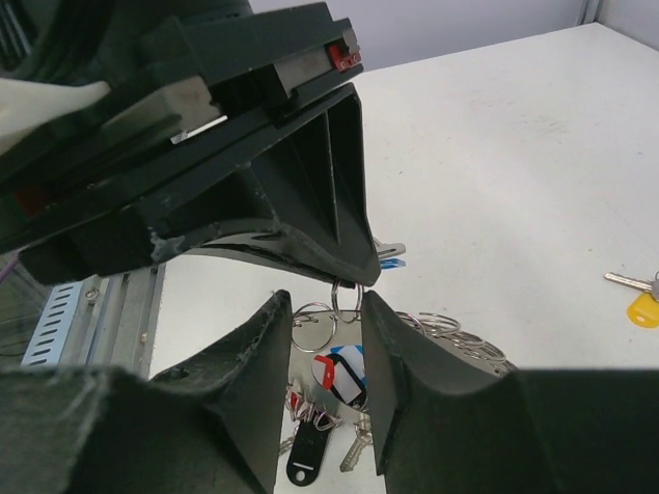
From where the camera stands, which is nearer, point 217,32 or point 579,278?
point 217,32

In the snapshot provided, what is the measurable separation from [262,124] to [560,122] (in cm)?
50.9

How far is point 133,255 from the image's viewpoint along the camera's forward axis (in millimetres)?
72

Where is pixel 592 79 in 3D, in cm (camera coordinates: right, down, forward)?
(36.1, -23.0, 55.0)

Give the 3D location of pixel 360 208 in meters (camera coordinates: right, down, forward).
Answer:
(0.012, -0.015, 0.162)

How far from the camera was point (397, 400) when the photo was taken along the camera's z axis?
7.1 centimetres

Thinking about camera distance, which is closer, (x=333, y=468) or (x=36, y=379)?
(x=36, y=379)

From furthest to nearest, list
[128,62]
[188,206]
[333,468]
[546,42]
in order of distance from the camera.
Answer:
[546,42] > [333,468] > [188,206] > [128,62]

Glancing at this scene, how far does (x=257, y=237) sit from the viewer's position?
0.347 feet

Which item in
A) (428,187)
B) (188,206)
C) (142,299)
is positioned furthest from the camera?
(428,187)

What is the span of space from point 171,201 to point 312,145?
0.213ft

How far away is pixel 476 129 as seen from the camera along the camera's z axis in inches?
20.03

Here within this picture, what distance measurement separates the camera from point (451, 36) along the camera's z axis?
70.6 cm

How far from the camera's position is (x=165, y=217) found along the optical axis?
0.253 feet

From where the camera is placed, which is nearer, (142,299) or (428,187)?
(142,299)

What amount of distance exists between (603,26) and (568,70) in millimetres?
171

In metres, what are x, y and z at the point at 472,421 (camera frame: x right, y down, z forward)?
(0.016, 0.019, 0.044)

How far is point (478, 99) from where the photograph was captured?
0.557 metres

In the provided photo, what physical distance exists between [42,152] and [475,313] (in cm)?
31.9

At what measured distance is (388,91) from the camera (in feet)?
2.009

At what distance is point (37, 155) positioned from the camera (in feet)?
0.215

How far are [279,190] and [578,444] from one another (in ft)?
0.334

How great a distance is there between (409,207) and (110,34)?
0.371 metres
